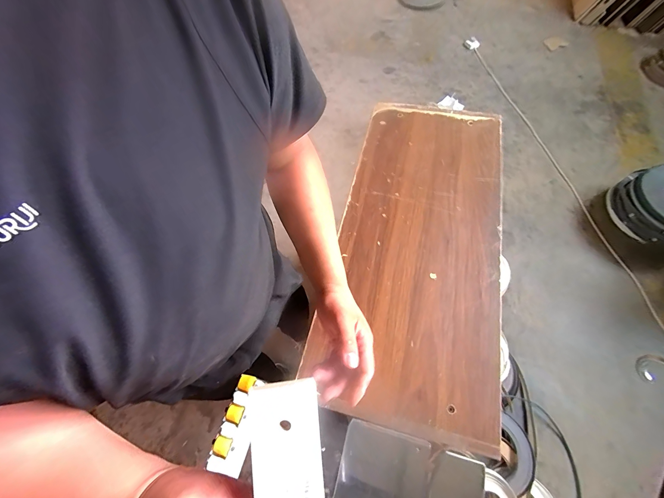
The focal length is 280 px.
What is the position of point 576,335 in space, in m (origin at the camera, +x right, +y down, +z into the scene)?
(1.094, 0.388, 1.270)

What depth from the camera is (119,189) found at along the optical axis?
178 mm

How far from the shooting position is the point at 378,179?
2.330 feet

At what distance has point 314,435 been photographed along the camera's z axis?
0.254 meters

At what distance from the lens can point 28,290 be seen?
166 mm

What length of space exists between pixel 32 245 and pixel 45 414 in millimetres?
245

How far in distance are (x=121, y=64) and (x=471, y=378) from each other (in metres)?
0.599

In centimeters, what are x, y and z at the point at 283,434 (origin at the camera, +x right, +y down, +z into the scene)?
(-4.3, 16.5, 25.3)

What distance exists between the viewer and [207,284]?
26.7 cm

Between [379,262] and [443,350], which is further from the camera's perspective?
[379,262]

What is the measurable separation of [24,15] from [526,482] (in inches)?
64.55

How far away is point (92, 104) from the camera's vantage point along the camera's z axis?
0.154 meters

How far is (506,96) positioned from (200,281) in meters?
2.608

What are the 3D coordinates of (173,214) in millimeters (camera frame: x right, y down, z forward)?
(-118, -25, 212)

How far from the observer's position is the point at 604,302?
1310 mm

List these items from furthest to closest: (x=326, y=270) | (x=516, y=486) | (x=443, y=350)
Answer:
1. (x=516, y=486)
2. (x=443, y=350)
3. (x=326, y=270)

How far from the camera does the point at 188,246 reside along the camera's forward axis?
232 mm

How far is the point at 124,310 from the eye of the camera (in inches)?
8.54

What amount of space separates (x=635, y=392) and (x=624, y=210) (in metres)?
0.857

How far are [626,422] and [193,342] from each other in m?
1.888

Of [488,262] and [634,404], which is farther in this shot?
[634,404]

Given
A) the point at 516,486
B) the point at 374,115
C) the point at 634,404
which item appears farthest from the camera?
the point at 634,404

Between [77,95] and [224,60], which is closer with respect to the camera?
[77,95]
